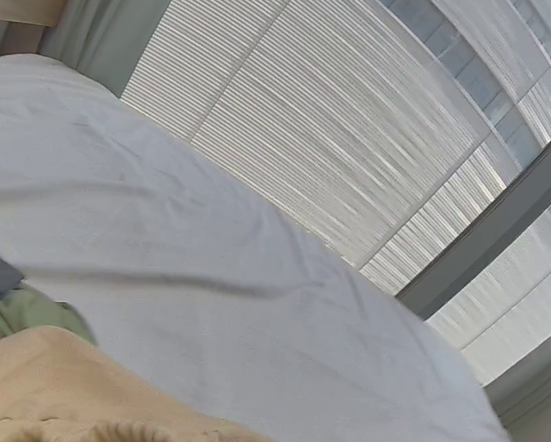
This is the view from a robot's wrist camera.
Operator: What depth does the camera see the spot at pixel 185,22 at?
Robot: 41.6in.
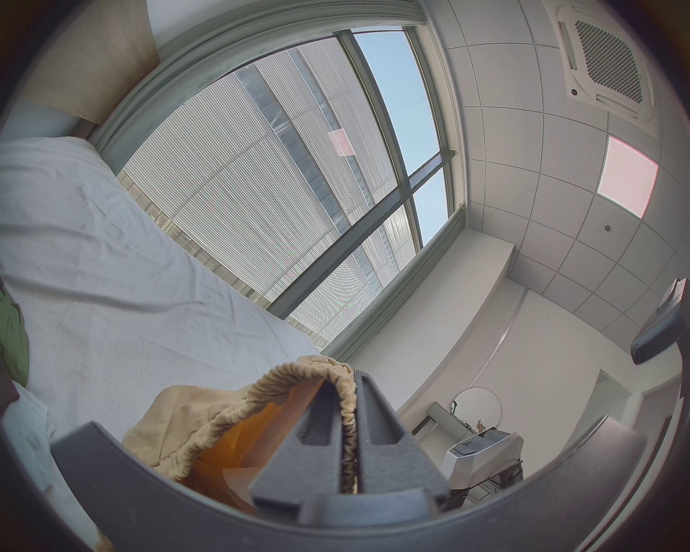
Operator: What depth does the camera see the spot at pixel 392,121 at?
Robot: 52.0in.
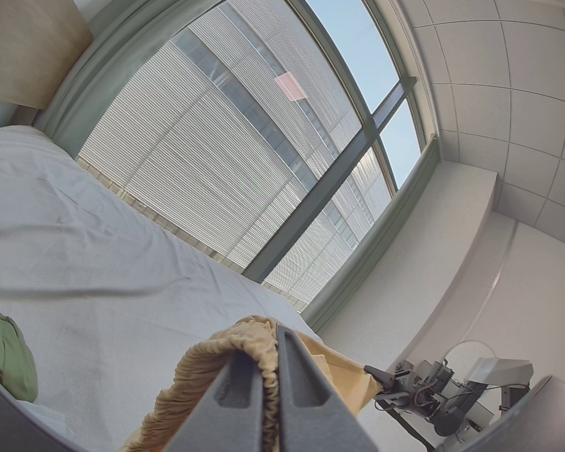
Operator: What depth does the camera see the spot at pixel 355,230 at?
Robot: 79.7in.
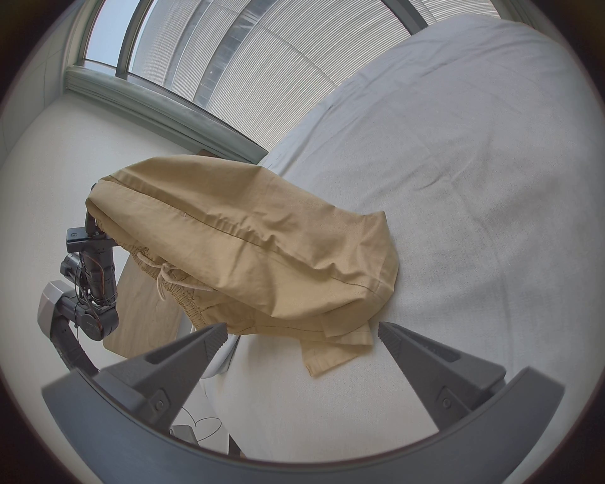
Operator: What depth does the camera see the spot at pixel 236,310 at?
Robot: 11.2in.
